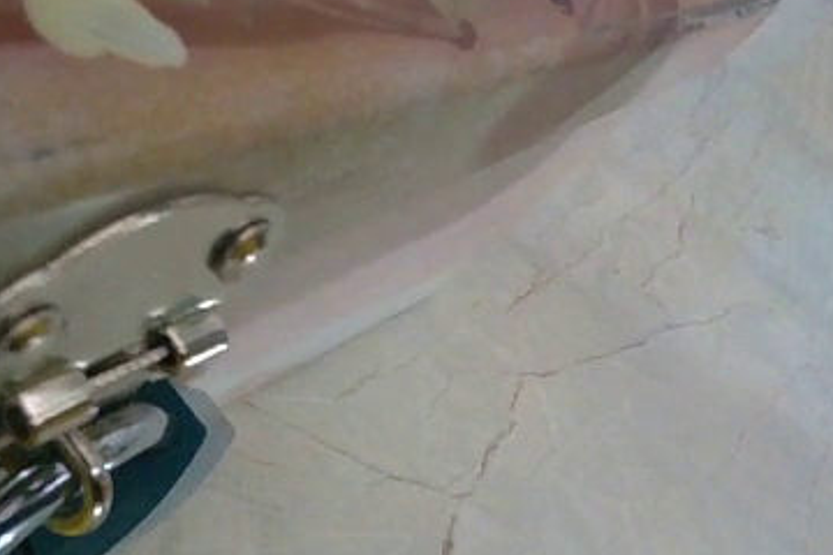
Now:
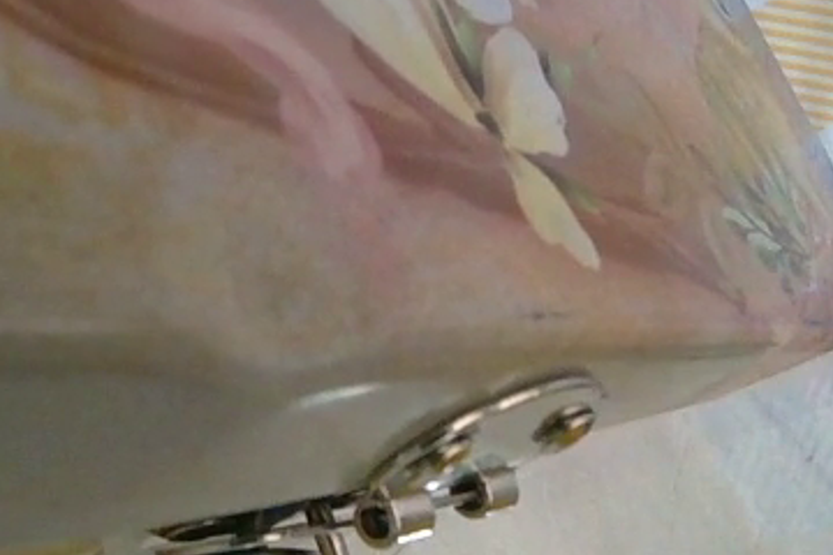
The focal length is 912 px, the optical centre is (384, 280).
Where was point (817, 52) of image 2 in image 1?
out of view
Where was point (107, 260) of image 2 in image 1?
out of view
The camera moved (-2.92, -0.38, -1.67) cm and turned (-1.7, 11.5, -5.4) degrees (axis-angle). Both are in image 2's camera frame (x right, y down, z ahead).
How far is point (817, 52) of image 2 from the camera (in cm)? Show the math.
In image 1: out of view, so can't triangulate
Estimated depth ≈ 56.5 cm
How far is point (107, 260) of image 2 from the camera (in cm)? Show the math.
In image 1: out of view, so can't triangulate
Estimated depth ≈ 4.5 cm
